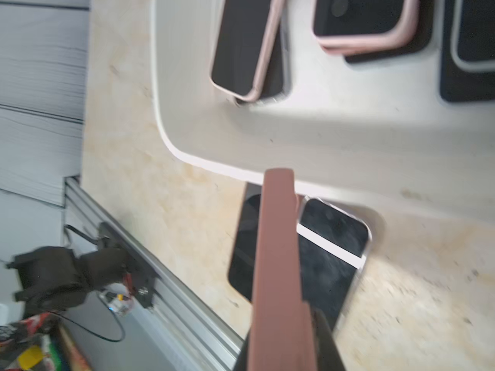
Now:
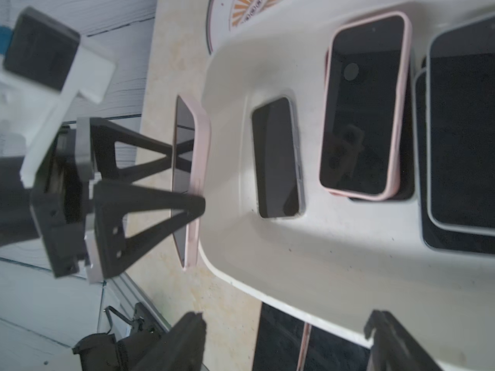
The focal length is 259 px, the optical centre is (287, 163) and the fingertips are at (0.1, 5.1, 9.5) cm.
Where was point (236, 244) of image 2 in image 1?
[207, 134]
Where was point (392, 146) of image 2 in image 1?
out of view
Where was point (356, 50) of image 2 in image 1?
out of view
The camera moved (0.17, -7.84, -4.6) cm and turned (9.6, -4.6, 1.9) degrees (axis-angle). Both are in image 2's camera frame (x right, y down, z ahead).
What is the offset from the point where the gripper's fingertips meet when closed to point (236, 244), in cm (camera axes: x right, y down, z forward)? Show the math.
In image 1: (207, 134)
Lens distortion: small, but non-square pixels can throw off triangulation
Depth by eye ~ 33.2 cm
Right of the camera ~ -6.5 cm
Down from the camera ~ 9.7 cm
Offset = (right, down, depth) - fingertips = (-6.5, 9.7, 33.2) - (0.1, 5.1, 9.5) = (-6.6, 4.6, 23.7) cm
Would the fingertips close on that exact spot? no
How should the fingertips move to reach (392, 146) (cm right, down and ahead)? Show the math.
In image 1: out of view, so can't triangulate
Depth by eye ~ 21.5 cm
Right of the camera = (x - centre x) * depth / focal length = (392 - 287) * 21.5 / 259 = 8.7 cm
Down from the camera = (y - centre y) * depth / focal length = (146 - 163) * 21.5 / 259 = -1.4 cm
Offset = (right, down, depth) - fingertips = (8.7, -1.4, 21.5) - (0.1, 5.1, 9.5) = (8.6, -6.5, 12.0) cm
Would the fingertips close on that exact spot? no
